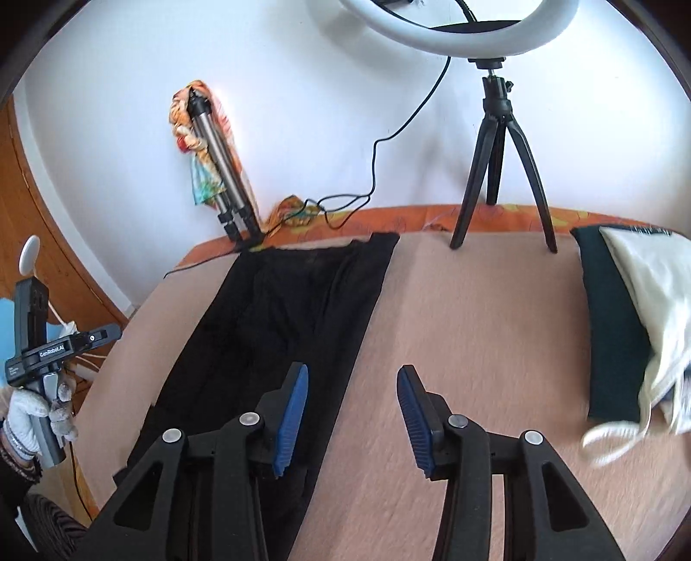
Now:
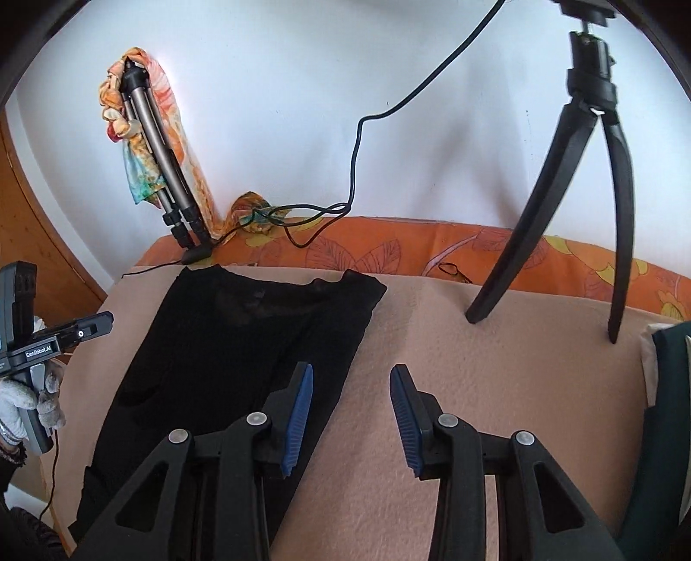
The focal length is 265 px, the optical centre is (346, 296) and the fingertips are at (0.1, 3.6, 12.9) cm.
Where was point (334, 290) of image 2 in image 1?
[364, 246]
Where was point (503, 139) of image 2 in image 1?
[461, 144]
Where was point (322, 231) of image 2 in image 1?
[351, 216]
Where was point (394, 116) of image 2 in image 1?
[395, 138]
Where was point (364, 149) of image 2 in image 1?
[377, 159]
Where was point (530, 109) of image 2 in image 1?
[475, 123]
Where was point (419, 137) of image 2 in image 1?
[411, 150]
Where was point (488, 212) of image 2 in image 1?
[458, 193]
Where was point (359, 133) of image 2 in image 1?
[374, 150]
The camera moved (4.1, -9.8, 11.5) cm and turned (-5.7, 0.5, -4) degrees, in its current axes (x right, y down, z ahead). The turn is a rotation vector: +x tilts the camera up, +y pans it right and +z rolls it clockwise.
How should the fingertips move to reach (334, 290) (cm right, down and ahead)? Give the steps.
In image 1: (364, 246)
Lens distortion: small
With the camera's turn undone = (364, 246) rotated by (5.7, -0.5, 4) degrees = (367, 219)
Parallax in y = 219 - 290 = -71 px
Pixels from centre = 219 - 296 = -77 px
Depth = (focal length * move down - pixels from centre * move ahead) / parallax = (265 * (-9.8) - (-77) * 11.5) / (-71) = (-2597 - (-885.5)) / (-71) = -1711.5 / (-71) = 24.1 cm
Right of the camera = (x - centre x) * depth / focal length = (334 - 346) * 24.1 / 265 = -1.1 cm
Down from the camera = (y - centre y) * depth / focal length = (290 - 296) * 24.1 / 265 = -0.5 cm
From the fingertips = (right, down, depth) - fingertips = (-1.1, -0.5, 24.1) - (0.1, 3.6, 12.9) = (-1.2, -4.1, 11.2) cm
Is that point where the fingertips would close? no
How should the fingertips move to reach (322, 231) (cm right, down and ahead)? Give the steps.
In image 1: (351, 216)
Lens distortion: small
With the camera's turn undone = (351, 216) rotated by (5.7, -0.5, 4) degrees = (356, 187)
Parallax in y = 187 - 231 = -44 px
Pixels from centre = 187 - 296 = -109 px
Depth = (focal length * move down - pixels from centre * move ahead) / parallax = (265 * (-9.8) - (-109) * 11.5) / (-44) = (-2597 - (-1253.5)) / (-44) = -1343.5 / (-44) = 30.5 cm
Right of the camera ~ -2.9 cm
Down from the camera ~ -7.7 cm
From the fingertips = (right, down, depth) - fingertips = (-2.9, -7.7, 30.5) - (0.1, 3.6, 12.9) = (-3.0, -11.3, 17.6) cm
Is that point where the fingertips would close? no
